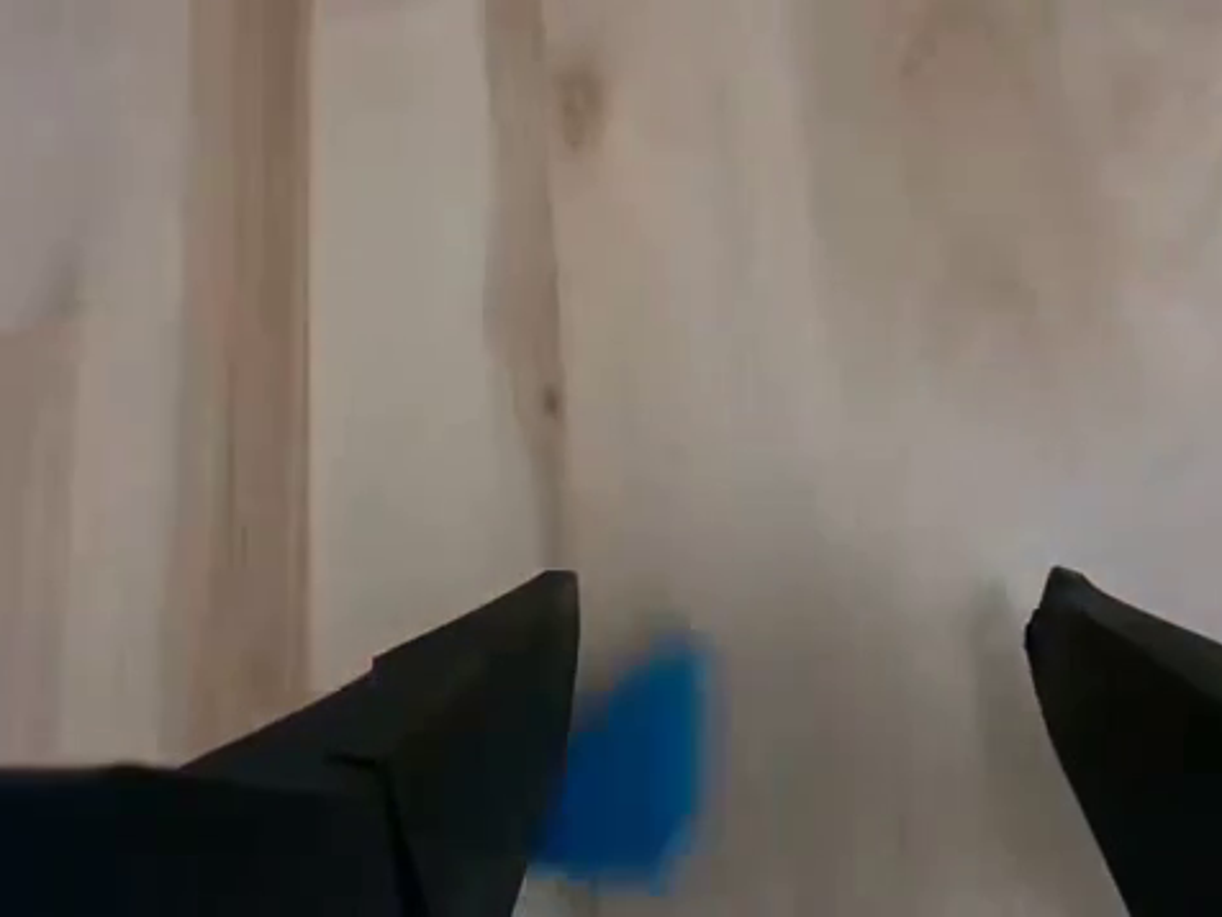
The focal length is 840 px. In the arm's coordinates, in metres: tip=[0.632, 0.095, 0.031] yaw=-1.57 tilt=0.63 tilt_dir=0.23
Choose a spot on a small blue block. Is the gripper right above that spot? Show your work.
Small blue block: at (630, 764)
Spot straight below the gripper: (823, 611)
Gap right in the image ≈ -0.029 m
Gap up in the image ≈ -0.022 m
Image right, in the arm's axes = (cos(yaw), sin(yaw)) = (cos(-1.57), sin(-1.57)) = (0.001, -1.000)
Image up, in the arm's axes = (-sin(yaw), cos(yaw)) = (1.000, 0.001)
Move = gap right · image right + gap up · image up = -0.029 · (0.001, -1.000) + (-0.022) · (1.000, 0.001) = (-0.022, 0.029) m
Target = tip + move = (0.632, 0.095) + (-0.022, 0.029) = (0.610, 0.124) m
Length of the move = √((-0.022)² + 0.029²) = 0.036 m
Lined up (within 0.02 m)? 0.036 ≥ 0.02, so no
